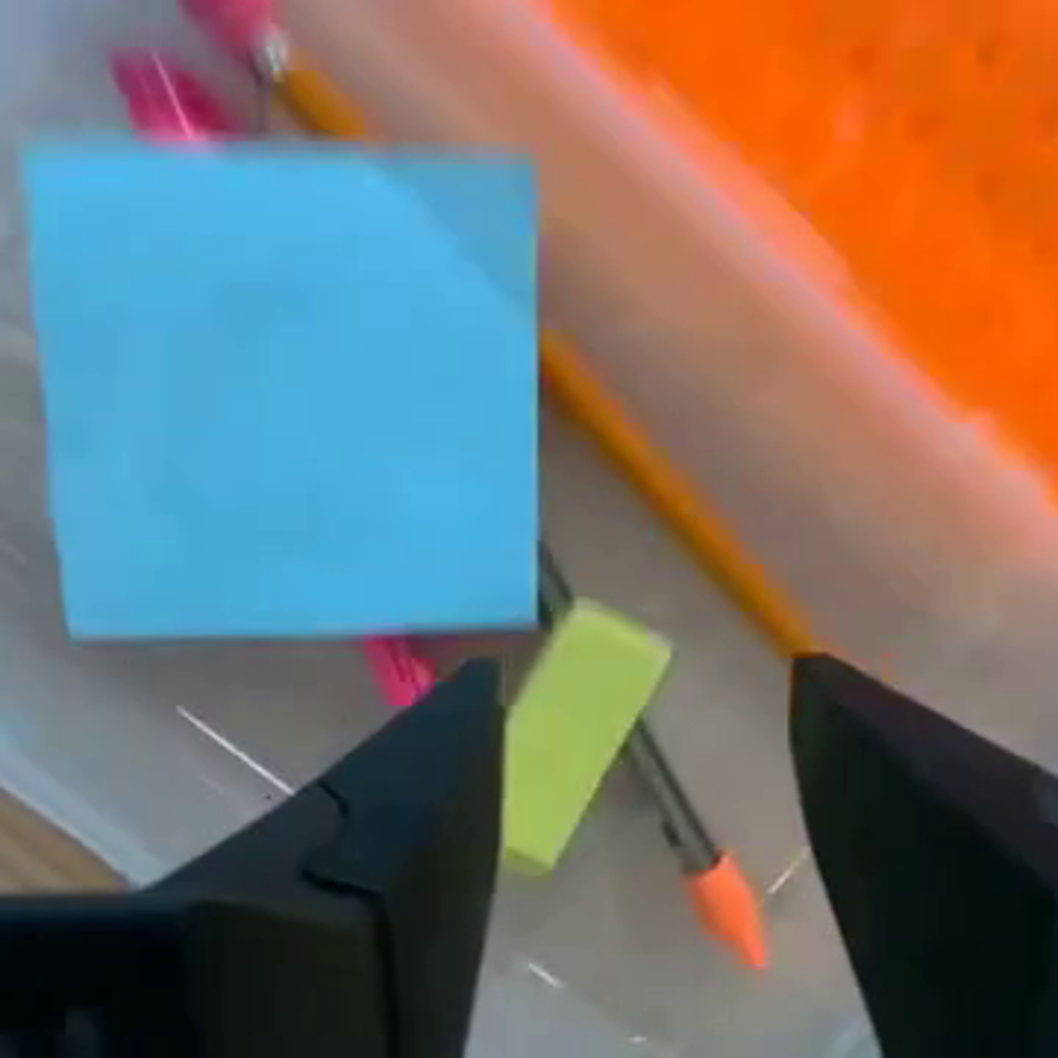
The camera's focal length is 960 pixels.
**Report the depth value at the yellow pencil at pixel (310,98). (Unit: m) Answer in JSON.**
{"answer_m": 0.163}

